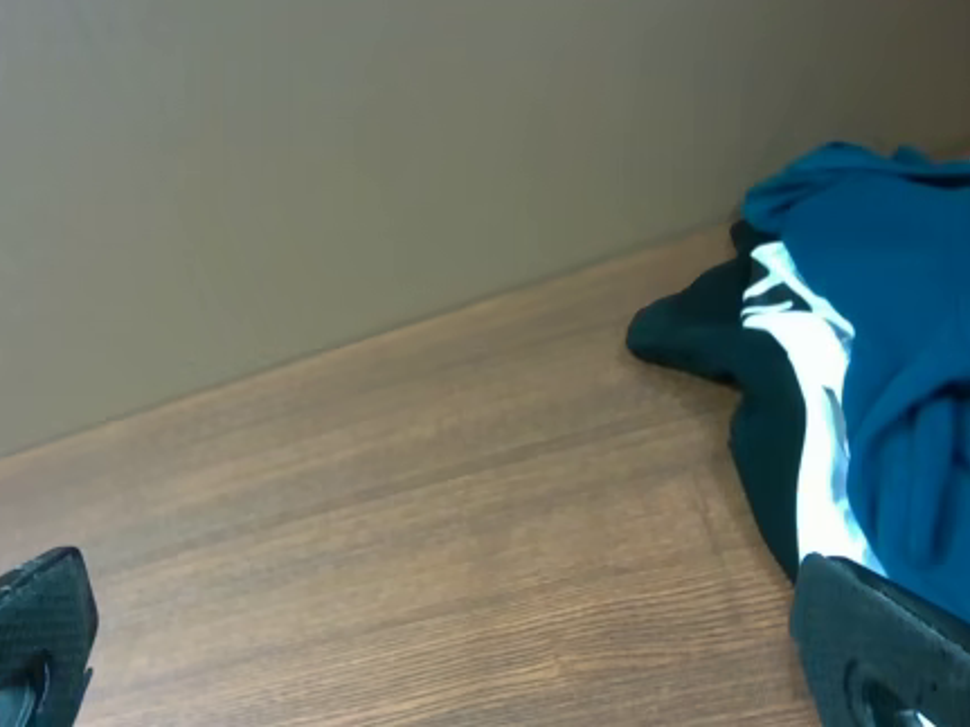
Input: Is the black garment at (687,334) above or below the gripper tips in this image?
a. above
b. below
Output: a
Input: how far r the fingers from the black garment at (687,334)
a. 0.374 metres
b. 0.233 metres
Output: a
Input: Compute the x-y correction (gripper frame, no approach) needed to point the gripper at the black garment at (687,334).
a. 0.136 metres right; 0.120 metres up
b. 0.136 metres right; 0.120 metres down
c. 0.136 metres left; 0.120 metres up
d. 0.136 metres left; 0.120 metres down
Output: b
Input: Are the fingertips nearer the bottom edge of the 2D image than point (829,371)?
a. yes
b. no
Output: a
